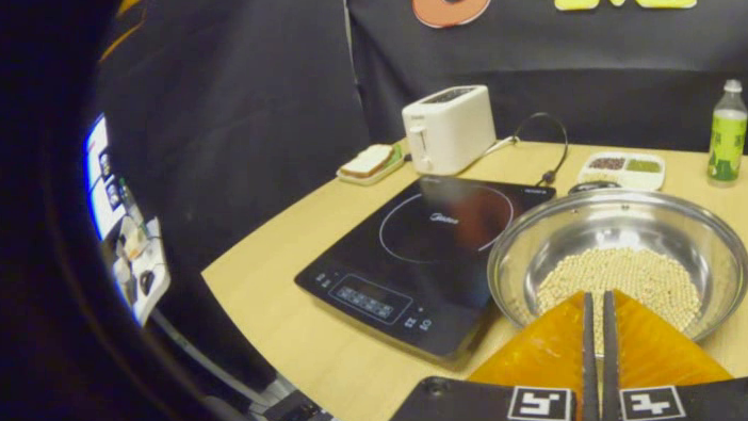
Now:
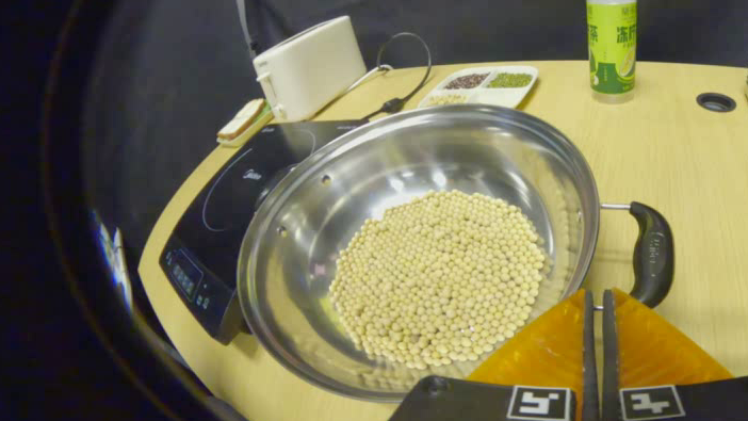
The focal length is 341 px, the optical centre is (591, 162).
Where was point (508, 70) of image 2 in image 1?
[638, 157]
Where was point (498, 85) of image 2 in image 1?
[635, 169]
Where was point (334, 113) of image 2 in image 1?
[483, 173]
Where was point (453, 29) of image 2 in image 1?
[574, 111]
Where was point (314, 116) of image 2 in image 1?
[461, 173]
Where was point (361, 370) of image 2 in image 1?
hidden
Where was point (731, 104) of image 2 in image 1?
out of view
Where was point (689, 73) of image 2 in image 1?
out of view
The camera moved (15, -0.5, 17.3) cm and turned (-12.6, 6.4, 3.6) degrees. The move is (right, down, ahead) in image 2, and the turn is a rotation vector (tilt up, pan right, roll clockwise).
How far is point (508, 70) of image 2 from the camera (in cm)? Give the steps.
In image 1: (638, 157)
Lens distortion: too large to triangulate
Estimated depth ≈ 53.1 cm
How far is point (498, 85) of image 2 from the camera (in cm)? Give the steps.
In image 1: (635, 169)
Lens distortion: too large to triangulate
Estimated depth ≈ 49.0 cm
